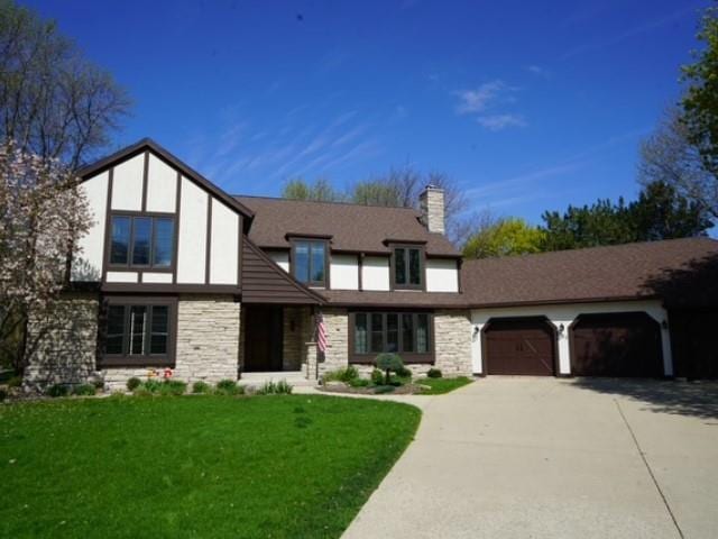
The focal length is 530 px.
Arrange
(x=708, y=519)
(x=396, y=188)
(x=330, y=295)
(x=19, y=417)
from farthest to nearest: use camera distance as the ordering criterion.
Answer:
1. (x=396, y=188)
2. (x=330, y=295)
3. (x=19, y=417)
4. (x=708, y=519)

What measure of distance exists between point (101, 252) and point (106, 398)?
455 centimetres

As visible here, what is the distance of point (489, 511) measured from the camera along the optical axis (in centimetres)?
519

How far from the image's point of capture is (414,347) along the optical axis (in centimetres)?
2017

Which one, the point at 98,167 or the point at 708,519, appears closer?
the point at 708,519

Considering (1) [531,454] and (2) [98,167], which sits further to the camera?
(2) [98,167]

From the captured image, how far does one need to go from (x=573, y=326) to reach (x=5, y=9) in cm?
2692

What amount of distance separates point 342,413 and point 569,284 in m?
13.4

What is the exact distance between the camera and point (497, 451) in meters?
7.64

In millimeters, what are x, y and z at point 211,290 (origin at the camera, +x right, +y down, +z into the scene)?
(-4490, 632, 16047)

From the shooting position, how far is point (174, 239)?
16.2 meters

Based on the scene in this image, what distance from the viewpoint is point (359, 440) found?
26.4 feet

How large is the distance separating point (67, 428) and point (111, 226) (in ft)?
27.2

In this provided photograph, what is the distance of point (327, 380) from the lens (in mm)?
17734

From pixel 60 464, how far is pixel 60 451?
2.27 feet

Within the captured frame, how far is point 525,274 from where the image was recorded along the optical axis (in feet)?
74.1

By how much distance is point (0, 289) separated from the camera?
12.9 m

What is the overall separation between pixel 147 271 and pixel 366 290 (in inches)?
316

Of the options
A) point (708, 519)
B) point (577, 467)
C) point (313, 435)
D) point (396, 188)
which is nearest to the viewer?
point (708, 519)

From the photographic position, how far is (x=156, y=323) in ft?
51.5

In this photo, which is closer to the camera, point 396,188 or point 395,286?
point 395,286

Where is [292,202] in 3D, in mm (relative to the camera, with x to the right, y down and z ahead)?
(-2930, -2930, 23141)

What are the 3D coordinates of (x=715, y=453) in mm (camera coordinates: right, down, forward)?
(4937, 2542, 7309)
